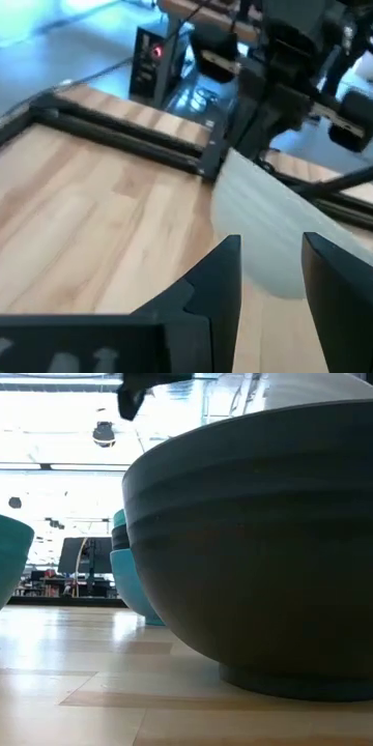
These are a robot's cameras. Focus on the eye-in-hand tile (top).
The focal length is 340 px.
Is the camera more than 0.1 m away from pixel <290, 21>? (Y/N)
Y.
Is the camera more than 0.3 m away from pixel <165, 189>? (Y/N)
Y.
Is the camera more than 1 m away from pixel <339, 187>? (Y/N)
N.
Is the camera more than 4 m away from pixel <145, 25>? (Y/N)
N.
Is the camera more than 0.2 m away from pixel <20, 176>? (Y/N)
Y.
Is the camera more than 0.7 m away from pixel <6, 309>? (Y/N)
N.
